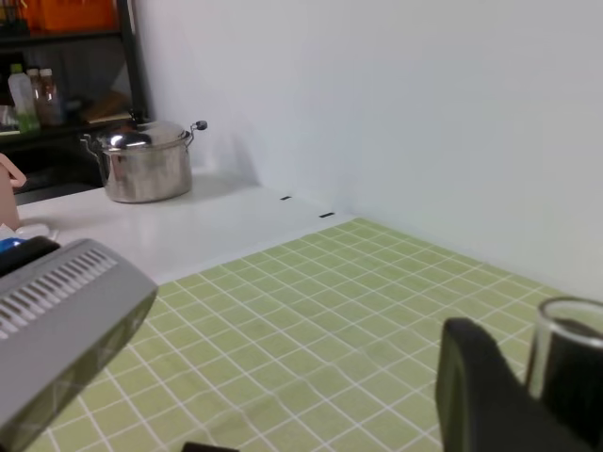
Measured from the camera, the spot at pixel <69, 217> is 119.3 cm away.
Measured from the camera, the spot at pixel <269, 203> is 121.3 cm away.
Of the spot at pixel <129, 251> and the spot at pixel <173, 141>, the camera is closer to the spot at pixel <129, 251>.
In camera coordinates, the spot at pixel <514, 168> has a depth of 77.5 cm.
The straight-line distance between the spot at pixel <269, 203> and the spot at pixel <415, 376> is 67.3 cm.
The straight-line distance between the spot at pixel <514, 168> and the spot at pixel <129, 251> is 63.5 cm.
